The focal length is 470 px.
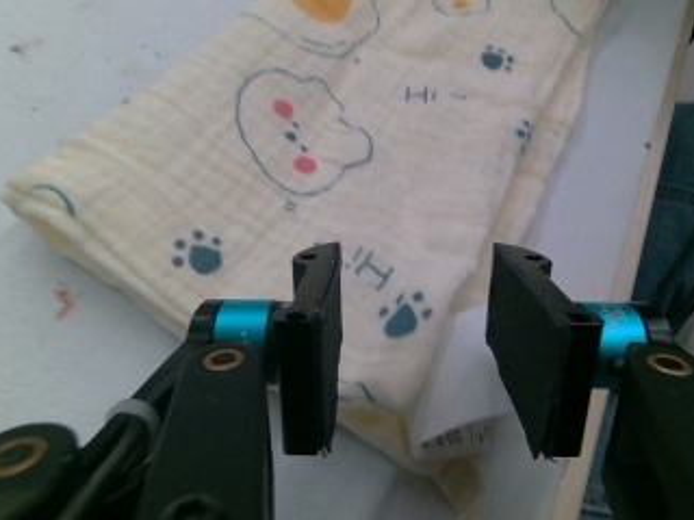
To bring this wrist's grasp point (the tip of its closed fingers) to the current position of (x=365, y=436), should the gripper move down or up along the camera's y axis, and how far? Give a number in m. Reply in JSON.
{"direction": "down", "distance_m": 0.040}

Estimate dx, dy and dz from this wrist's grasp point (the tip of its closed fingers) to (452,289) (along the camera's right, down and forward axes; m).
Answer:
(0.019, 0.002, 0.041)

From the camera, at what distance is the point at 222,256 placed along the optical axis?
0.503 ft

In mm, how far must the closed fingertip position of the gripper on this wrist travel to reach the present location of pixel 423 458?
47

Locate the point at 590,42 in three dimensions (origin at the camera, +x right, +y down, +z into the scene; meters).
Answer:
(0.129, -0.116, 0.241)

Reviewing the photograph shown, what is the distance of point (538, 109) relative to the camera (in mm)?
208

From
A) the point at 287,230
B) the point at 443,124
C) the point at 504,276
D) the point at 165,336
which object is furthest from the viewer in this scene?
the point at 443,124

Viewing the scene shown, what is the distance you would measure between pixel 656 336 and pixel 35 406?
14.7 cm

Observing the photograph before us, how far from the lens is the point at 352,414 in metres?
0.129

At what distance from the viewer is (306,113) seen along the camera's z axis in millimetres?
191

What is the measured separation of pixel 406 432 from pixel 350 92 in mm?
142

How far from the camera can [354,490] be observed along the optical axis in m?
0.120

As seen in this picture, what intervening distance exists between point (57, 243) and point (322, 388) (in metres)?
0.110

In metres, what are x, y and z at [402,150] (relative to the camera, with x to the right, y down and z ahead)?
(0.022, -0.044, 0.188)

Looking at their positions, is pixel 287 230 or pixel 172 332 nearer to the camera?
pixel 172 332

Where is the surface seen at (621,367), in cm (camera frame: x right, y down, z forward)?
(4.4, 1.7, 7.4)

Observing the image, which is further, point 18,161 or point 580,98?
point 580,98

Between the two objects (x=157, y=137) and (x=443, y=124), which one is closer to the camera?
(x=157, y=137)

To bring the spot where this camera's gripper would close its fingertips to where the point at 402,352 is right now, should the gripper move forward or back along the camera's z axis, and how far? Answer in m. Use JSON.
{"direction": "forward", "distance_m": 0.028}

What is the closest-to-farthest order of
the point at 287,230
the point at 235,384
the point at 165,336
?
the point at 235,384, the point at 165,336, the point at 287,230

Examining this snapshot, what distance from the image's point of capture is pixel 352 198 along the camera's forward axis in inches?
6.86

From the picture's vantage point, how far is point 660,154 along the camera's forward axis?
0.196 metres

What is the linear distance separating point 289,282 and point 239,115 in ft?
0.224

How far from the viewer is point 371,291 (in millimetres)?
153

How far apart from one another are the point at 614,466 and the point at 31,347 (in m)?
0.148

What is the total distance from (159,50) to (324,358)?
0.651 ft

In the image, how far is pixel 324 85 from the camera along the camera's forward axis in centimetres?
20.0
